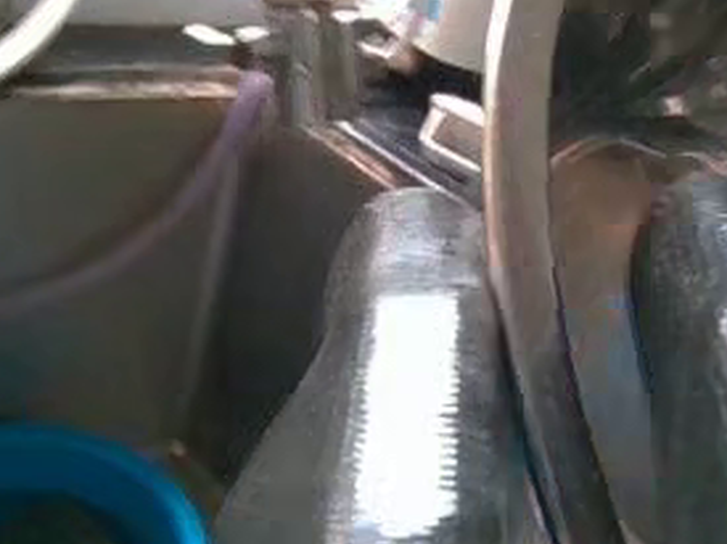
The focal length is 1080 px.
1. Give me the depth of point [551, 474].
I'd estimate 0.075 m.
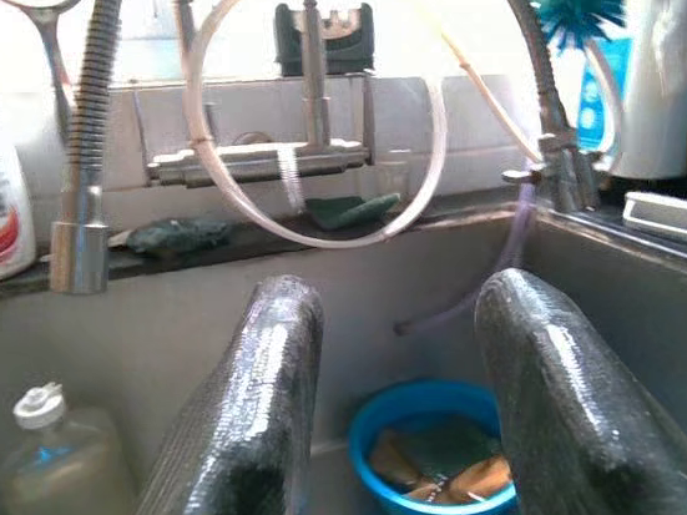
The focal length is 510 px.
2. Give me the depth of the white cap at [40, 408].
I'd estimate 0.326 m.
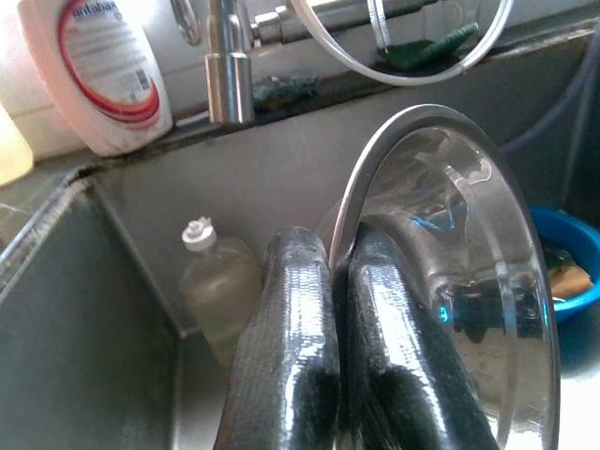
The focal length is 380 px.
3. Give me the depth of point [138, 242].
I'd estimate 0.362 m.
